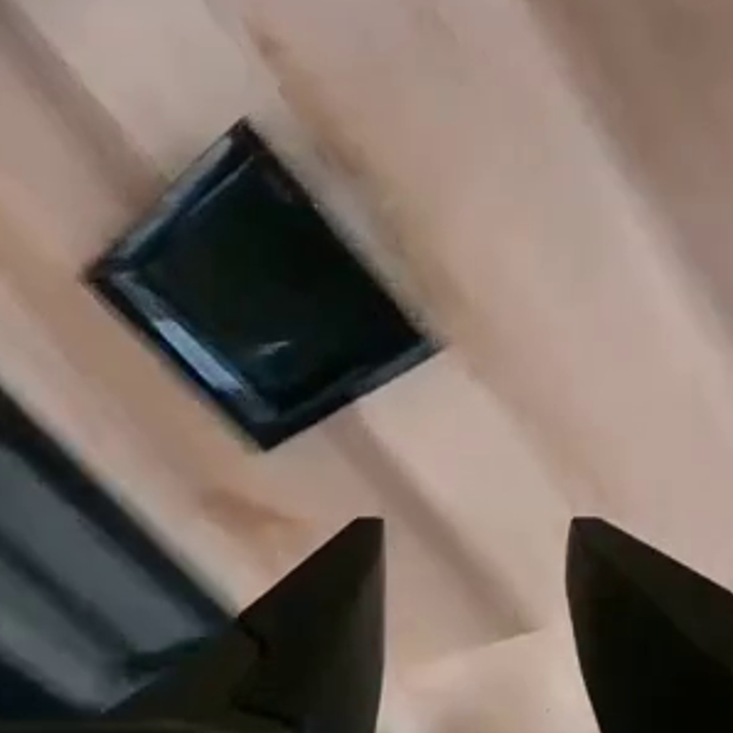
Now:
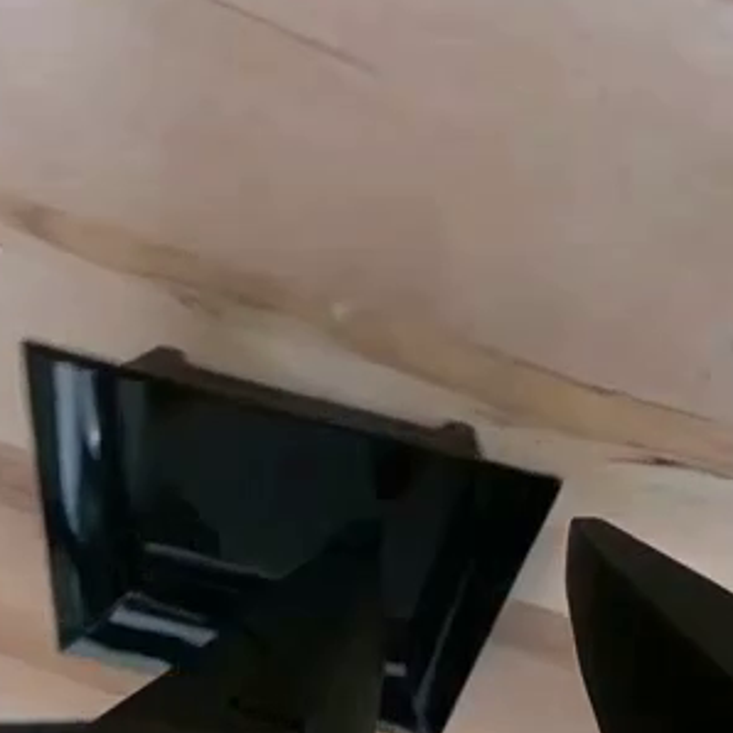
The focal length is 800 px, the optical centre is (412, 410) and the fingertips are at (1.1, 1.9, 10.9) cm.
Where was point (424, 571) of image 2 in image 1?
[333, 354]
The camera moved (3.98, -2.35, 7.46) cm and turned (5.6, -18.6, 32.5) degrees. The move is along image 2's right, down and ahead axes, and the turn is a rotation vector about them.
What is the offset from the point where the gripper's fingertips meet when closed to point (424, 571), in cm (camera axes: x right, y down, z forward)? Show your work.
In image 1: (333, 354)
Lens distortion: small
Corrected for the turn = (333, 354) rotated by (-5.6, 18.6, -32.5) degrees = (586, 407)
Shift in y = 407 - 571 = -164 px
Pixels from centre = 407 - 410 = -3 px
Depth = (focal length * move down - pixels from centre * move ahead) / shift = (800 * (-2.35) - (-3) * 7.46) / (-164) = (-1880 - (-22.38)) / (-164) = -1857.62 / (-164) = 11.3 cm
Right of the camera = (x - centre x) * depth / focal length = (424 - 412) * 11.3 / 800 = 0.2 cm
Down from the camera = (y - centre y) * depth / focal length = (571 - 410) * 11.3 / 800 = 2.3 cm
From the fingertips = (right, down, depth) - fingertips = (0.2, 2.3, 11.3) - (1.1, 1.9, 10.9) = (-0.9, 0.4, 0.4) cm
Between the fingers? yes
